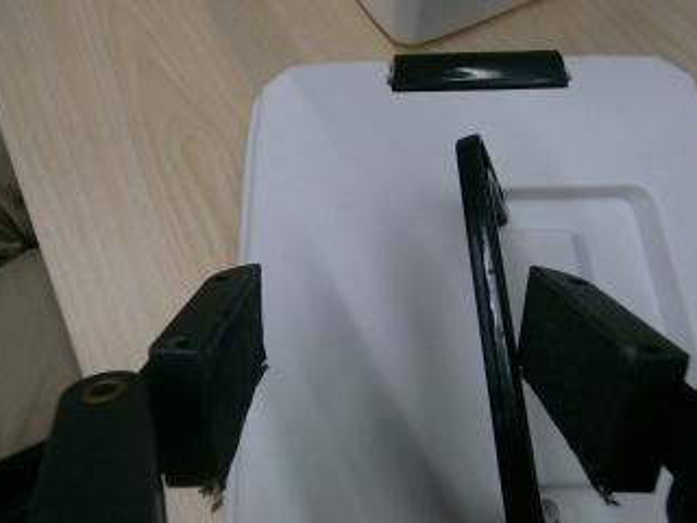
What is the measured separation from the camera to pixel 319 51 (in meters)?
0.225

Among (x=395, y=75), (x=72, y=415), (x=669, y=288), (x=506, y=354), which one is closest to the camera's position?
(x=72, y=415)

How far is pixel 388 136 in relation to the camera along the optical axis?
0.179m

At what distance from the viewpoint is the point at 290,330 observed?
15.6cm

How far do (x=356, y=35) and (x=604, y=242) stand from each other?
14.8 cm

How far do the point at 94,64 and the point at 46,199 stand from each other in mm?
73

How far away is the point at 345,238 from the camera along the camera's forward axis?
0.545ft

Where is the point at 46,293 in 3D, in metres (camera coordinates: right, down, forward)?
(-0.181, 0.019, 0.281)

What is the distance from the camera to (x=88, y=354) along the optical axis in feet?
0.576

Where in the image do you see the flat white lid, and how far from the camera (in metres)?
(364, 219), 0.168 metres

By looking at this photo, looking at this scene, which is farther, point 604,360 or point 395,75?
point 395,75

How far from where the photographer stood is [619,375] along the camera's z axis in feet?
0.230

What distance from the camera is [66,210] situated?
19.7 cm

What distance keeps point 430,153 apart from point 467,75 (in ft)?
0.126

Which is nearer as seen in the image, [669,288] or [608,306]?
[608,306]

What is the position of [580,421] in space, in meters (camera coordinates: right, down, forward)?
(0.039, 0.027, 0.080)

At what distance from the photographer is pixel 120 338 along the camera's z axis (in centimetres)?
17.8

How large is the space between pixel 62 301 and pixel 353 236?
11.8 centimetres
